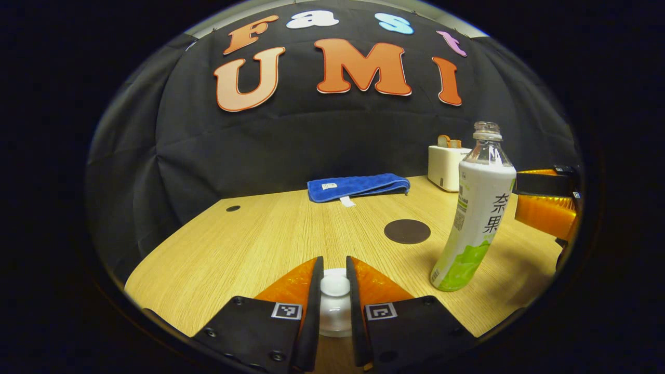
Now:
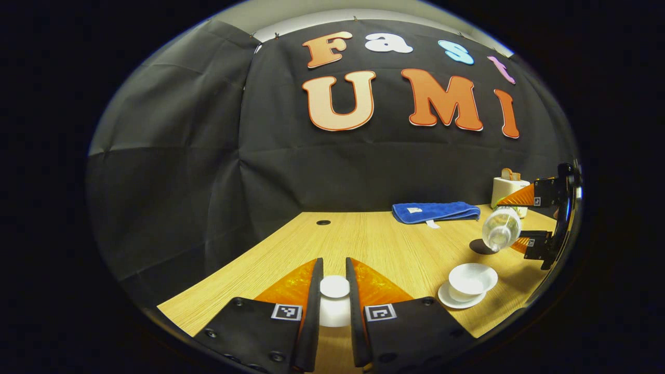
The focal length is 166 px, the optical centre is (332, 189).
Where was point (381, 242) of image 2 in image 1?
[277, 227]
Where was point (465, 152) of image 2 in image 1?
[389, 120]
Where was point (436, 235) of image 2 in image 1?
[345, 215]
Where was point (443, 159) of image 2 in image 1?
[360, 128]
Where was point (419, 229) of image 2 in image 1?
[329, 208]
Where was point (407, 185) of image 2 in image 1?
[319, 160]
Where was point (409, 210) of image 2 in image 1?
[323, 186]
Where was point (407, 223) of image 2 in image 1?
[317, 201]
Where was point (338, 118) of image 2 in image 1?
[242, 97]
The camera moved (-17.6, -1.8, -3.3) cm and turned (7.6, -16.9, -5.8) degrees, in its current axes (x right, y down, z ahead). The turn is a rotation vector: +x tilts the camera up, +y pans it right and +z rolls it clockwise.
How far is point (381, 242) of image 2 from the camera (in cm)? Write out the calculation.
Match in image 1: (277, 227)
Lens distortion: too large to triangulate
Depth ~ 44.0 cm
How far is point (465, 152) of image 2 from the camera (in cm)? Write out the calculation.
Match in image 1: (389, 120)
Lens distortion: too large to triangulate
Depth ~ 52.8 cm
